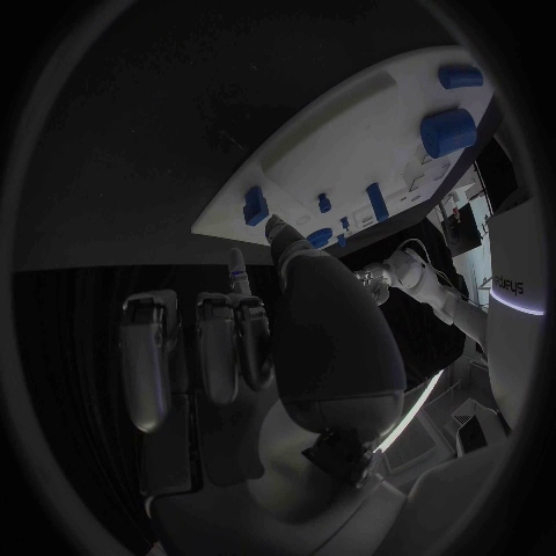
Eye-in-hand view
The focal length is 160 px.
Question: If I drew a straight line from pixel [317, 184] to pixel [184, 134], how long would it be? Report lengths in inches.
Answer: I get 4.8 inches.

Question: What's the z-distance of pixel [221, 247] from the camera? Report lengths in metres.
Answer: Looks like 0.250 metres.

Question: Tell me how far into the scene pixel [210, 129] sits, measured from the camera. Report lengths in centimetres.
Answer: Around 8.2 centimetres.

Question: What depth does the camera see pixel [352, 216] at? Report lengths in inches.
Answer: Roughly 11.1 inches from the viewpoint.

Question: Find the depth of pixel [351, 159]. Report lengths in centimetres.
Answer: About 11.3 centimetres.

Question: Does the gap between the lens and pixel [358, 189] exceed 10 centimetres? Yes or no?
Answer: yes

